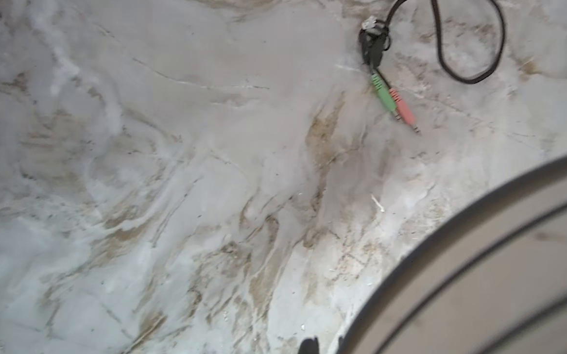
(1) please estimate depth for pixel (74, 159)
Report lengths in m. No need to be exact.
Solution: 0.26
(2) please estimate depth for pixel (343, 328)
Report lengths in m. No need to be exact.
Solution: 0.26
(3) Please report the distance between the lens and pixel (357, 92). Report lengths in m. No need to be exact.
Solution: 0.28
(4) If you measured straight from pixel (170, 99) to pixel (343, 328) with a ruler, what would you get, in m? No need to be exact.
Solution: 0.22
